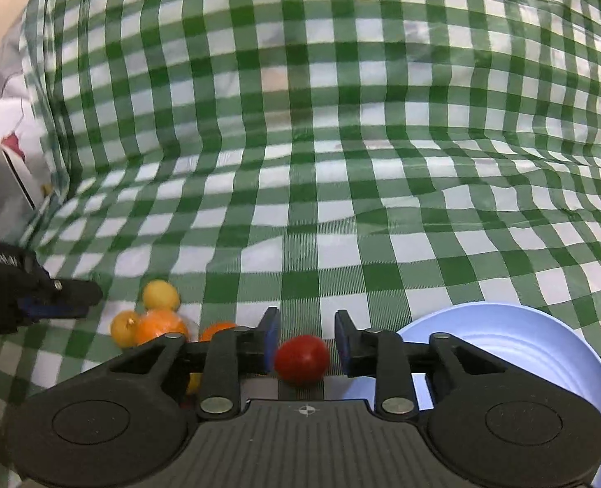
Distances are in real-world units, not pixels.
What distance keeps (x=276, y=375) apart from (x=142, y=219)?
0.224m

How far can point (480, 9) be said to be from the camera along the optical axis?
263mm

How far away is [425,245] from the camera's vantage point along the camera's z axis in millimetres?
239

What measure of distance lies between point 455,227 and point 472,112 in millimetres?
218

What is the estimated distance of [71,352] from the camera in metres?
0.186

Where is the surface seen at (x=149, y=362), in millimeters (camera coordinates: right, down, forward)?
(-45, 35, 78)

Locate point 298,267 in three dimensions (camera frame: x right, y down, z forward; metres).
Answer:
(-0.002, 0.018, 0.236)

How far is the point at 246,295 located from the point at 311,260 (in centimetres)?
5.8

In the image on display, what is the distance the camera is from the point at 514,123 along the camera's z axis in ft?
1.137

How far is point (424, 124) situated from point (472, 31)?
0.155 metres

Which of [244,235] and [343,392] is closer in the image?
[343,392]

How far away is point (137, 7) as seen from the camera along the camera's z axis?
27.0cm

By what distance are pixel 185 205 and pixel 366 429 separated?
30.5 centimetres

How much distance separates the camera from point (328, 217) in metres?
0.276

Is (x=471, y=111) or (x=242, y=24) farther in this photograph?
(x=471, y=111)

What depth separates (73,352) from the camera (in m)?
0.187

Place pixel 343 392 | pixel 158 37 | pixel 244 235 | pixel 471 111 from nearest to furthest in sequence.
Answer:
pixel 343 392 < pixel 244 235 < pixel 158 37 < pixel 471 111

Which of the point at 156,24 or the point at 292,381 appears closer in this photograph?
the point at 292,381

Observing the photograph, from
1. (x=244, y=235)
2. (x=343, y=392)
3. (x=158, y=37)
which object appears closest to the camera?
(x=343, y=392)

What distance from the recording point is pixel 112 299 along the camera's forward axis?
0.225 metres

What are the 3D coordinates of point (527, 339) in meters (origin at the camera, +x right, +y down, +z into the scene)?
(0.151, 0.064, 0.157)

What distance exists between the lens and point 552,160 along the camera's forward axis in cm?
31.7

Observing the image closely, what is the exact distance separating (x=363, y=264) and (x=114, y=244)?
0.793 feet
